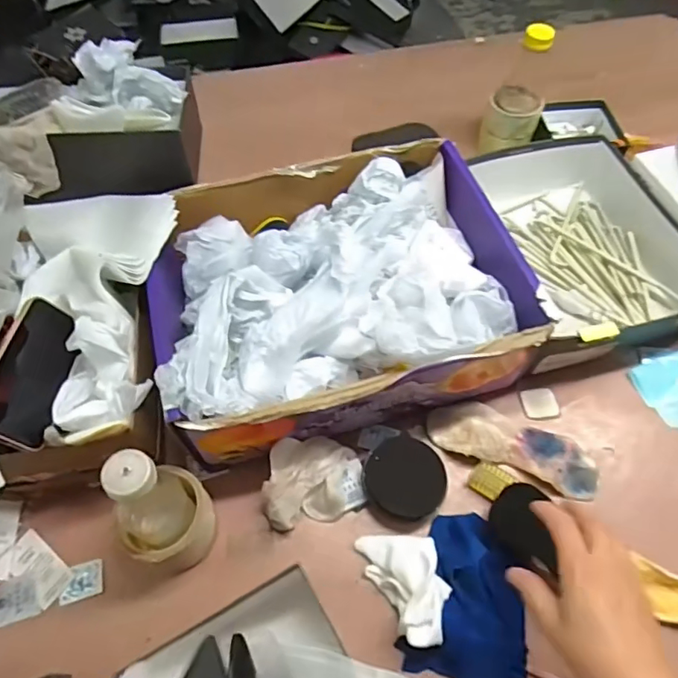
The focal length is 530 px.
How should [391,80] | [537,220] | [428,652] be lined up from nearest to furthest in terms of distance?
[428,652] → [537,220] → [391,80]

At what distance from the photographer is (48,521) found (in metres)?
0.589

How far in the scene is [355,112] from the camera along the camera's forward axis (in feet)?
3.328

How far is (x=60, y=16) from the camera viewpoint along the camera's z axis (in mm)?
2223

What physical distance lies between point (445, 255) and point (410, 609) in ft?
1.237

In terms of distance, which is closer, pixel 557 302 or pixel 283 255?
pixel 283 255

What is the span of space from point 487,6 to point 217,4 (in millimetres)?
1207

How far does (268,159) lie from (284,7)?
1.481 m

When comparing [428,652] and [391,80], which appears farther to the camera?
[391,80]

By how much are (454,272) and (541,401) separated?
200 millimetres

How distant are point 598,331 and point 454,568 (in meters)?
0.301

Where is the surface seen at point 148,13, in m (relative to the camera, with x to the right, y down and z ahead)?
(-0.828, -1.415, 2.315)

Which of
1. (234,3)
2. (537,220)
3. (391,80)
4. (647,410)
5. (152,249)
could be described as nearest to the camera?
(152,249)

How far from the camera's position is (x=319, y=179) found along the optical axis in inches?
27.15

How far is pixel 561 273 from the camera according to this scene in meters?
0.749

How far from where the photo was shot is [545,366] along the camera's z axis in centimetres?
65.9

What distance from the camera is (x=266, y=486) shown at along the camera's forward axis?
1.860 ft

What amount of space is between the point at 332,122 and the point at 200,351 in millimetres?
669

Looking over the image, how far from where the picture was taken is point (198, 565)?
57.5cm

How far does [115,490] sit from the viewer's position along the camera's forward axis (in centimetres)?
42.1

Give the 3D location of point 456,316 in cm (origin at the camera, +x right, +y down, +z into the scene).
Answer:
(12.8, -2.5, 58.1)

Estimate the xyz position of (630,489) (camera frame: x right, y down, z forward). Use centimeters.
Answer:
(33.7, 17.4, 61.5)

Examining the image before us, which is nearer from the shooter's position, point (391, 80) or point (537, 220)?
point (537, 220)
